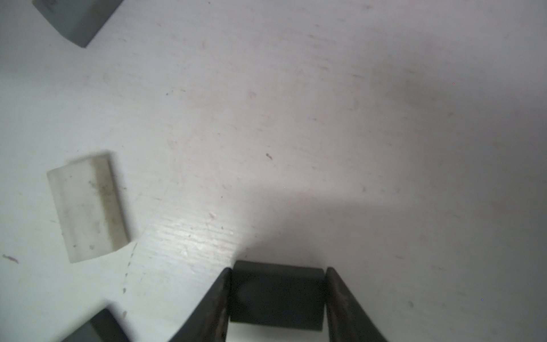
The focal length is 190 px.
**Robot, how far are your fingertips from the dark block @ (276,293)?**
11 mm.

